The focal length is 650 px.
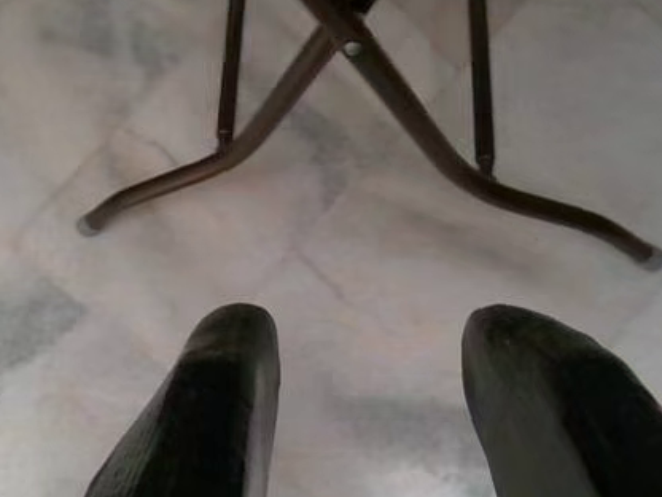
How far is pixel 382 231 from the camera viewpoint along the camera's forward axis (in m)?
0.731

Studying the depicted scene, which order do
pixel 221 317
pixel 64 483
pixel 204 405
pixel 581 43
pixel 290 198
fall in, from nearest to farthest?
pixel 204 405 < pixel 221 317 < pixel 64 483 < pixel 290 198 < pixel 581 43

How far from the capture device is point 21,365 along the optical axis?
0.697m

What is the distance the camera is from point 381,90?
475 millimetres

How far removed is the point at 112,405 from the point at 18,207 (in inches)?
11.24

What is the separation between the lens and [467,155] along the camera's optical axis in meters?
0.761

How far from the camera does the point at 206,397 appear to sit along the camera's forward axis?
0.065 metres

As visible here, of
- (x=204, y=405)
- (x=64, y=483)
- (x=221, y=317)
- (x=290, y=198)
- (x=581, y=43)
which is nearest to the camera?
(x=204, y=405)

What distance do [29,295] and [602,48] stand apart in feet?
2.501

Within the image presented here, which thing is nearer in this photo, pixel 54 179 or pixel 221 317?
pixel 221 317

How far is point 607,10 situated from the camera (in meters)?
0.868

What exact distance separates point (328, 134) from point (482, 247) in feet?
0.733

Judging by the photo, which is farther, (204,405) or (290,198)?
(290,198)

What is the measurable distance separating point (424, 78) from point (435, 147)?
0.284 meters

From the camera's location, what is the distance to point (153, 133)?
2.618 ft

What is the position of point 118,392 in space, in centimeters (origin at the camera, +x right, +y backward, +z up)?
(-23.3, -68.0, -15.8)

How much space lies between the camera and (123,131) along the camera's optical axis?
2.636 ft

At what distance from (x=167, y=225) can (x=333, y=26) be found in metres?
0.399

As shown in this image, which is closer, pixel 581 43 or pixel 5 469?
pixel 5 469

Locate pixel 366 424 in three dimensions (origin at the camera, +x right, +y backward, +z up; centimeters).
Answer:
(3.6, -66.0, -18.2)

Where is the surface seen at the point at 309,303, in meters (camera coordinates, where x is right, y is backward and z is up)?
(-0.024, -0.706, -0.061)

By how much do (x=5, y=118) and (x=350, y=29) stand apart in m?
0.598

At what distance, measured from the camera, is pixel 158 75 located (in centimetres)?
83.1
